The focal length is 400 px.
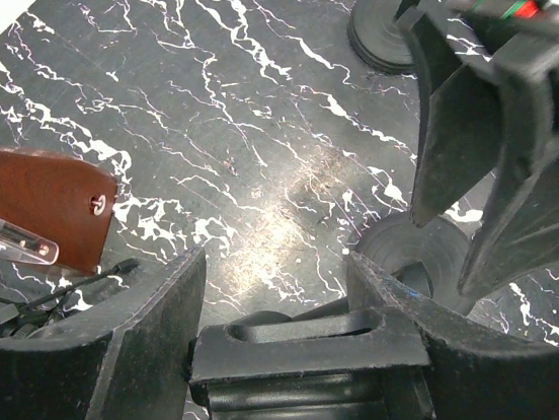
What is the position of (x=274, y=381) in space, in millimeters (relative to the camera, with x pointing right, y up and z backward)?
(-1, -34, -79)

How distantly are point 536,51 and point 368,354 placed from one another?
4.17 inches

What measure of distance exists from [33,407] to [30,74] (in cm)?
48.3

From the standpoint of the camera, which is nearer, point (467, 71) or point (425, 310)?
point (425, 310)

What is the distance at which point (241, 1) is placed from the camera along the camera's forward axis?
0.453 metres

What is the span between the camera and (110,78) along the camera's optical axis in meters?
0.432

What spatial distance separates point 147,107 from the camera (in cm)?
42.6

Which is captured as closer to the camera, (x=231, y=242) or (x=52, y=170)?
(x=52, y=170)

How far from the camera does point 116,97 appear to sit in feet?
1.402

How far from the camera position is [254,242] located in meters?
0.401

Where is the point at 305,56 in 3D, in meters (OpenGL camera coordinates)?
(0.029, 0.171, -0.441)

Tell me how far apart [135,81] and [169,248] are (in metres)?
0.187

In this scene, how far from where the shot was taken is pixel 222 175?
414 mm

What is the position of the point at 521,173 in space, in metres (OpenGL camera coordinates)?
(0.090, 0.013, -0.145)

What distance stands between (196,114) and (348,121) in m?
0.163

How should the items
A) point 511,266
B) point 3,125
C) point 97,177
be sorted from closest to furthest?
point 511,266, point 97,177, point 3,125

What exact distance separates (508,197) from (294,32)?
14.10 inches

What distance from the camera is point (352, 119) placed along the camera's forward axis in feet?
1.405

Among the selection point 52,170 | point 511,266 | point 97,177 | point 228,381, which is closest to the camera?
point 228,381

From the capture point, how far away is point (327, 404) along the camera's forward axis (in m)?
0.083

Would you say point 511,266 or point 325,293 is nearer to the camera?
point 511,266

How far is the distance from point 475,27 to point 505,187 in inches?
2.50

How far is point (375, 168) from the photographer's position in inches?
16.48
